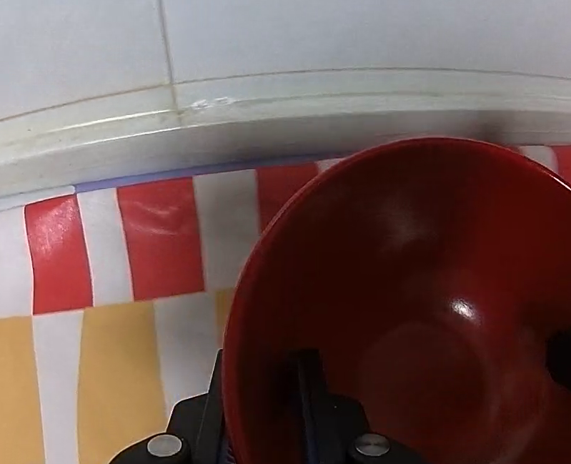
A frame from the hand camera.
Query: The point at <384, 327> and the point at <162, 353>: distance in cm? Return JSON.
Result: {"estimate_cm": 10.6}
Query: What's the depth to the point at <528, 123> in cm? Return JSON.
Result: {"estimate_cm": 24.8}
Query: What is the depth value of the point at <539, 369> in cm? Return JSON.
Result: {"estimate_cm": 11.6}
